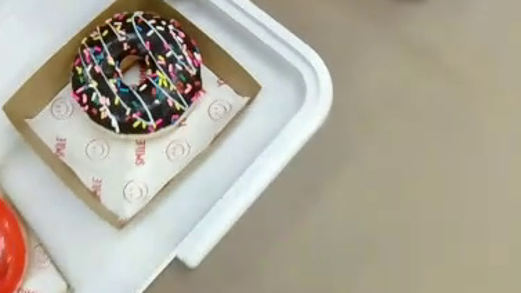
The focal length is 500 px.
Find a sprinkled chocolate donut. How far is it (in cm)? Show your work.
Location: (152, 107)
Endpoints: (72, 73), (201, 73)
Apparent span = 201 - 72 = 129 px
Physical span ≈ 9.2 cm
Distance from the camera = focal length · physical span / apparent span = 500 · 9.2 / 129 = 35.7 cm
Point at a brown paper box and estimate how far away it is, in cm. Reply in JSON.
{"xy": [49, 80], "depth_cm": 35.9}
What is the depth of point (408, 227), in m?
0.361
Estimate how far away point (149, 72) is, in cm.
34.2
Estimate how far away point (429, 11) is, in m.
0.392
